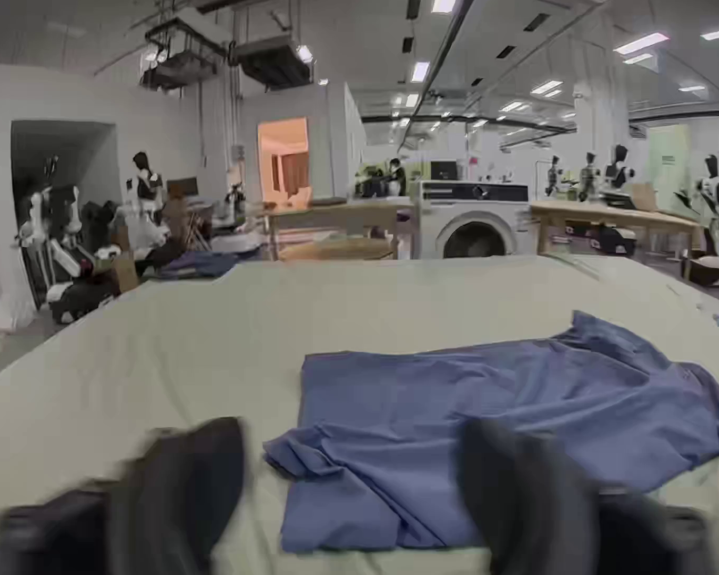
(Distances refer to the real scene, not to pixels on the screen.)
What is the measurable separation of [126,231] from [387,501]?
507.1 centimetres

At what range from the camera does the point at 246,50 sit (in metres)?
3.897

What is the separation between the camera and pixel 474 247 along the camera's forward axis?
4.952ft

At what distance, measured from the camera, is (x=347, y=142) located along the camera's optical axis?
5974mm

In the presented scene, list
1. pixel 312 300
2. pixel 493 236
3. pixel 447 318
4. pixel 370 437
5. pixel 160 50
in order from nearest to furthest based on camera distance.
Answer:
pixel 370 437 → pixel 447 318 → pixel 312 300 → pixel 493 236 → pixel 160 50

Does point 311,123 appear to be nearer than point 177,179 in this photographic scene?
No

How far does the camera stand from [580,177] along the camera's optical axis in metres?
4.359

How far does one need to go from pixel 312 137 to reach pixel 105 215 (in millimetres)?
4308

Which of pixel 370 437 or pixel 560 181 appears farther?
pixel 560 181

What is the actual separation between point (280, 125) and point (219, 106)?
4.678 feet

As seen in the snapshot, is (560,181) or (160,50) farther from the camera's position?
(560,181)

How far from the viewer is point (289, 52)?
406.9 centimetres

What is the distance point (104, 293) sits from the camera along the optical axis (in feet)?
6.650

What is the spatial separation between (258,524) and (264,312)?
49.5 cm

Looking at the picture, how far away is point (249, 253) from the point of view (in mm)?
3852

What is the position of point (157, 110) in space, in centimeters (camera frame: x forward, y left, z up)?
(398.8, 363.1, 322.3)

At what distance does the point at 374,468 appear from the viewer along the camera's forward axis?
263mm

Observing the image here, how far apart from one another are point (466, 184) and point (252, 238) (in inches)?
124.51

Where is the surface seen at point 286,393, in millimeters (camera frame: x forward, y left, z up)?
(392, 101, -148)

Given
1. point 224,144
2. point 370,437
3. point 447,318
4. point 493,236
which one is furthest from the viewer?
point 224,144

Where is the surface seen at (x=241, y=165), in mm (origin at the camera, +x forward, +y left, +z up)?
(5821, 2547, 2641)

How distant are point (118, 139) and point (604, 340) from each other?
18.341 ft

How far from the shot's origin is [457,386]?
377 millimetres
